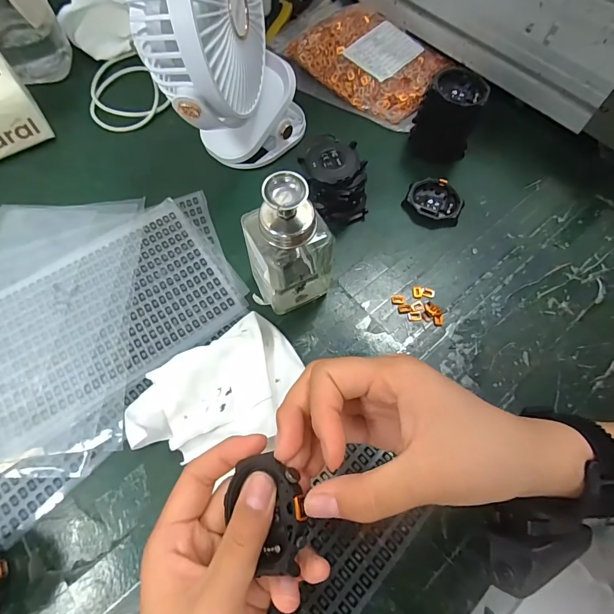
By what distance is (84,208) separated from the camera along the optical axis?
0.359m

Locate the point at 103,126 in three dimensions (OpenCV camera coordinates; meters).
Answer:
(-0.222, -0.197, 0.413)

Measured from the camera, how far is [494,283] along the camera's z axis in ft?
1.106

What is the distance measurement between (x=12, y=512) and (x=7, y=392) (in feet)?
0.273

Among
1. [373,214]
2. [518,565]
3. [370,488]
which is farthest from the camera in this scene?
[373,214]

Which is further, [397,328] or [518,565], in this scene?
[397,328]

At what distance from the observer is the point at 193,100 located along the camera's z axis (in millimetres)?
274

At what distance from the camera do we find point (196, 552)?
197mm

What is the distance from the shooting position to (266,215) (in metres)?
0.252

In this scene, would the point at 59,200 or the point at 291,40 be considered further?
the point at 291,40

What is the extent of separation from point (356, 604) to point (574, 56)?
1.552ft

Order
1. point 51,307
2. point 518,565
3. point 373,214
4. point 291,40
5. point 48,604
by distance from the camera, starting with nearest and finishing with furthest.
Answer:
1. point 518,565
2. point 48,604
3. point 51,307
4. point 373,214
5. point 291,40

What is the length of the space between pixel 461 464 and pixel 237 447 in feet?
0.365

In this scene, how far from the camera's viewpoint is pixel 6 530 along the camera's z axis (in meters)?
0.257

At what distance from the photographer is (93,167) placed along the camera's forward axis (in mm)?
405

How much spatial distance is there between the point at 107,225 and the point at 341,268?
0.718ft

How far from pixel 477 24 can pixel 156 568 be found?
52.3 centimetres

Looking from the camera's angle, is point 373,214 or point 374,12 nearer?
point 373,214

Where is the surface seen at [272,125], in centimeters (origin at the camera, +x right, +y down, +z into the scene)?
(-3.4, -17.8, 37.3)

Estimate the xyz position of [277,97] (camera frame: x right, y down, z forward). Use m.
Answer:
(-0.028, -0.202, 0.366)

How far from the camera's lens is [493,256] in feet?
1.152

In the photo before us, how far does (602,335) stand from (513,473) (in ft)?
0.704

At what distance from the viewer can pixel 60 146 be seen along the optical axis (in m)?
0.407
